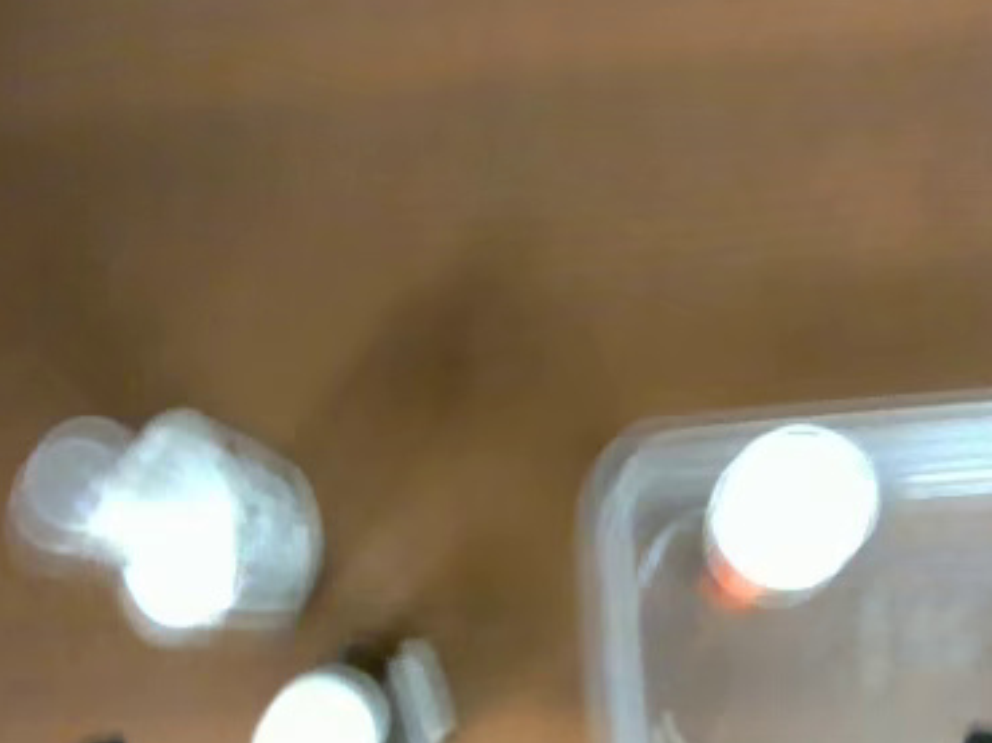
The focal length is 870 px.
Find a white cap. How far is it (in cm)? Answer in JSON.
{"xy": [794, 508], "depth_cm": 20.6}
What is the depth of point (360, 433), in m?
0.366
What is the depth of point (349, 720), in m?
0.234
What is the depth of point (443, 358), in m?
0.369
